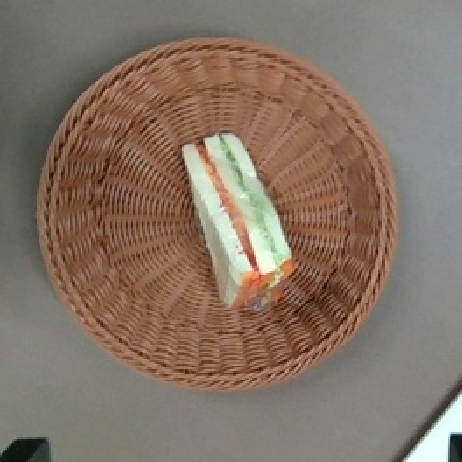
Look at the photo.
**Measure the width of the round reddish-brown basket from the image. (in inches) Number only.**
11.5

**Of the sandwich and the round reddish-brown basket, which one is farther from the camera?**
round reddish-brown basket

